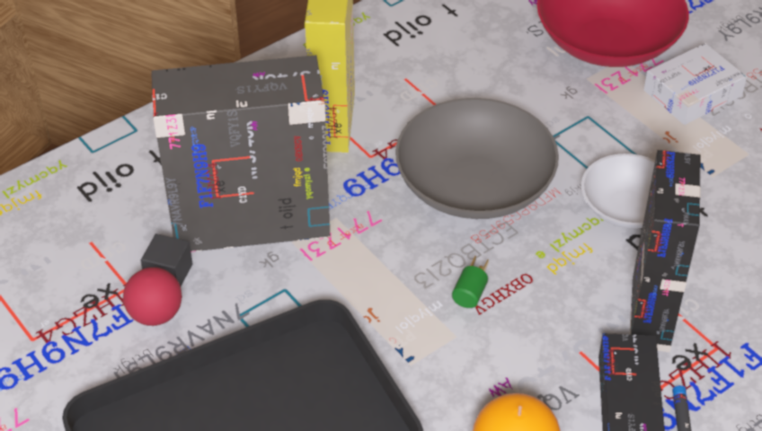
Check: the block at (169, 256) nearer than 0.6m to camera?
No.
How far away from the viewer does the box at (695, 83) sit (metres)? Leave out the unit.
1.54
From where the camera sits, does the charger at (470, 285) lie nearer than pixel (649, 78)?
Yes.
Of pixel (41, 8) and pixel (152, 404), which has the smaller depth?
pixel (152, 404)
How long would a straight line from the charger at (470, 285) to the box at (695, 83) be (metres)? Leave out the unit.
0.37
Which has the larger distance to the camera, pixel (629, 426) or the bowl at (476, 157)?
bowl at (476, 157)
